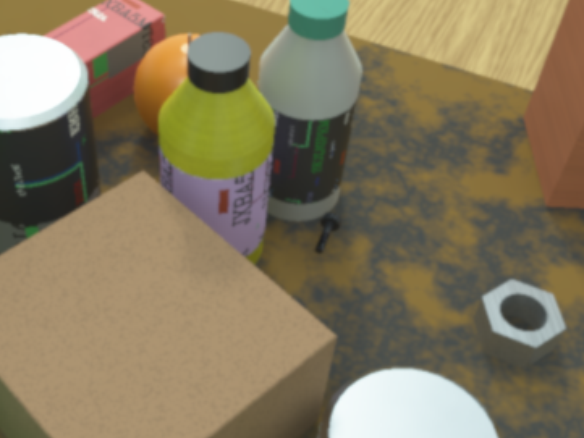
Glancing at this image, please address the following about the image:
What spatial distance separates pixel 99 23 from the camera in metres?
0.570

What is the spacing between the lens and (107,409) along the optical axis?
351 millimetres

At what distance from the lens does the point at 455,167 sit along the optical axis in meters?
0.577

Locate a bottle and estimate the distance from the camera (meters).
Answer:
[219, 143], 0.424 meters

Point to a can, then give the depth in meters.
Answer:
(21,134), 0.418 meters

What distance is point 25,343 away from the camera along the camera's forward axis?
368 mm

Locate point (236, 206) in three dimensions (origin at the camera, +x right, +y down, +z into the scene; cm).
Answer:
(-2.9, -0.7, 45.5)

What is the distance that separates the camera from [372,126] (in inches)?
23.48

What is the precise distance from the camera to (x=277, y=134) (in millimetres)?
488

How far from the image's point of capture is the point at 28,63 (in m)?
0.442

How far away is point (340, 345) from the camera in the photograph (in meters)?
0.476
